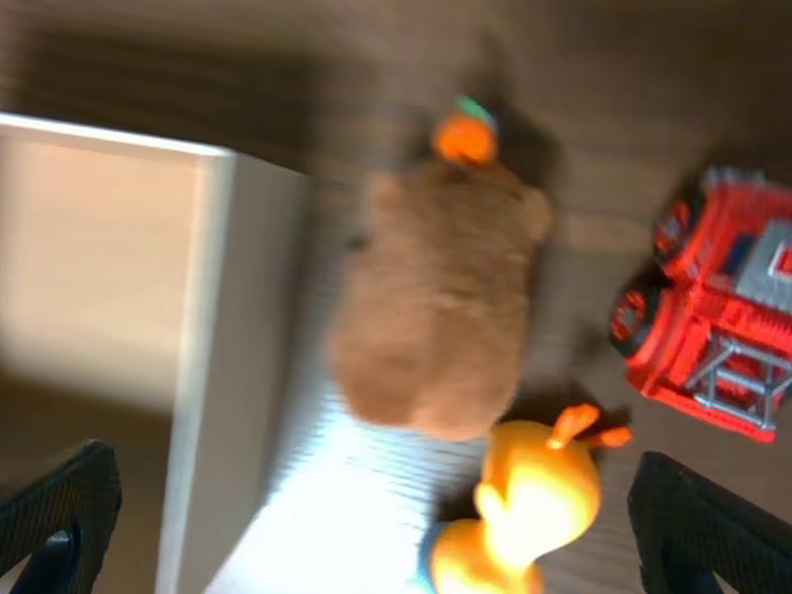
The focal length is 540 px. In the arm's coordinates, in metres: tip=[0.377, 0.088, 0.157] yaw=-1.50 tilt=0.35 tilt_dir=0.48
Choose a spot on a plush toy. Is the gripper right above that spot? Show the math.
Plush toy: at (431, 315)
Where the gripper would land: (405, 370)
Offset right in the picture ≈ 0.008 m
Offset up in the picture ≈ 0.019 m
Picture right, in the arm's axes = (cos(yaw), sin(yaw)) = (cos(-1.50), sin(-1.50)) = (0.071, -0.997)
Picture up, in the arm's axes = (-sin(yaw), cos(yaw)) = (0.997, 0.071)
Move = offset right * picture right + offset up * picture up = 0.008 * (0.071, -0.997) + 0.019 * (0.997, 0.071) = (0.020, -0.007) m
New position = tip + move = (0.377, 0.088) + (0.020, -0.007) = (0.397, 0.081) m
Distance to move = sqrt(0.020^2 + (-0.007)^2) = 0.021 m
Lined up (within 0.02 m)? 0.021 >= 0.02, so no
